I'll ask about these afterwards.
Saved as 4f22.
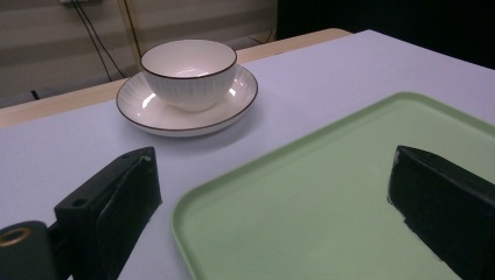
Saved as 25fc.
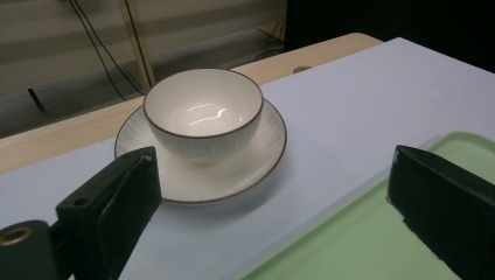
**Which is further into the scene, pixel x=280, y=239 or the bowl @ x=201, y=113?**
The bowl @ x=201, y=113 is more distant.

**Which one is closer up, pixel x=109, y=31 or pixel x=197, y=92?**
Pretty sure it's pixel x=197, y=92.

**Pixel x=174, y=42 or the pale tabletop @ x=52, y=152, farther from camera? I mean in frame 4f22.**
Looks like pixel x=174, y=42.

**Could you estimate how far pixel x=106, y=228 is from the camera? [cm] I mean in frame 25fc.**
That's 6.1 cm.

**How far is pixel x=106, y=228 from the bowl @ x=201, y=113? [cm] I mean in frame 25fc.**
24.3 cm or so.

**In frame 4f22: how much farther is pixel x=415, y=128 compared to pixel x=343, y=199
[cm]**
Pixel x=415, y=128 is 8.1 cm farther back.

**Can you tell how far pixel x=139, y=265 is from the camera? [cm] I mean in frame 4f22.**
The camera is 19.4 cm from pixel x=139, y=265.

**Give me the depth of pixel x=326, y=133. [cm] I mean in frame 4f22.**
30.4 cm from the camera.

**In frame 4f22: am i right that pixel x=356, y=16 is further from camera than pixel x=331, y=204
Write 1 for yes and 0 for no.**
1

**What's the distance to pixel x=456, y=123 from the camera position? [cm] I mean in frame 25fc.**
About 33.8 cm.

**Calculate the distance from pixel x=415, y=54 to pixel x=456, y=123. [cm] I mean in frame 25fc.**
Roughly 20.7 cm.

